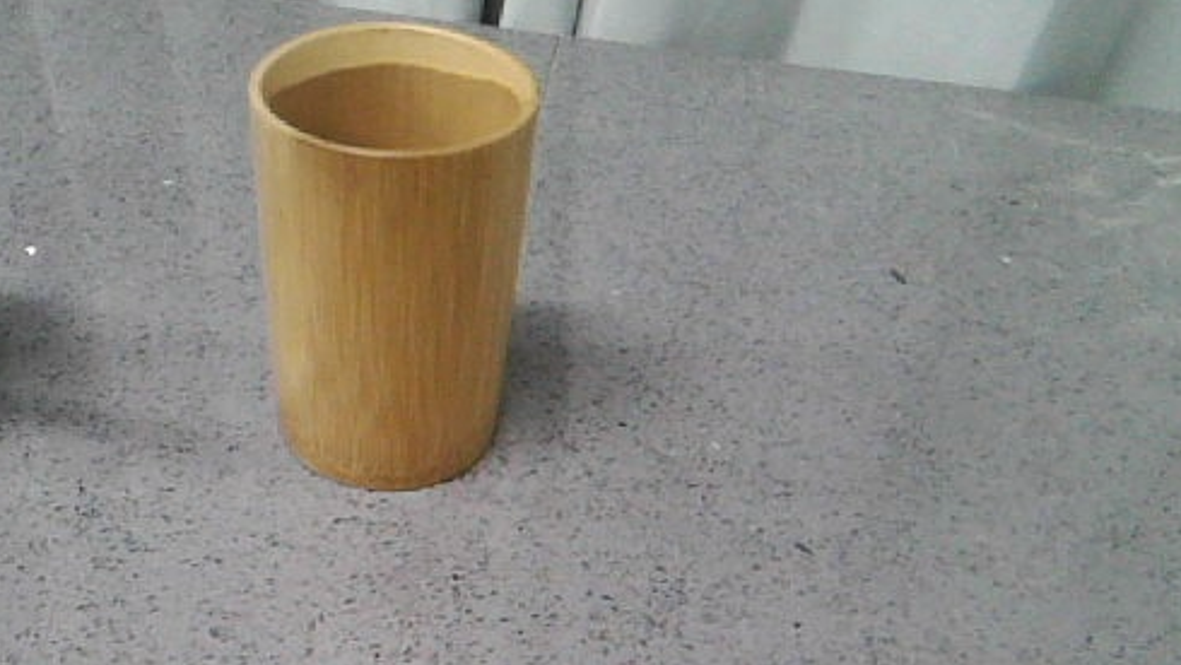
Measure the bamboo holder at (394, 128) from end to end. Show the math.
Actual span ≈ 14.5 cm
Edges: (395, 25), (395, 487)
Span in the image = 487 − 25 = 462 px
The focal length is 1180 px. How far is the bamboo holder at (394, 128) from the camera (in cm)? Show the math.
Depth = focal length × actual span ÷ span in the image = 1180 × 14.5 ÷ 462 = 37.0 cm
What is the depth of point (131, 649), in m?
0.35
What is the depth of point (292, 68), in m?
0.36
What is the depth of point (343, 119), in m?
0.37
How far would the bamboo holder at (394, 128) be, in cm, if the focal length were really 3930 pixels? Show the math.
Depth = focal length × actual span ÷ span in the image = 3930 × 14.5 ÷ 462 = 123.3 cm
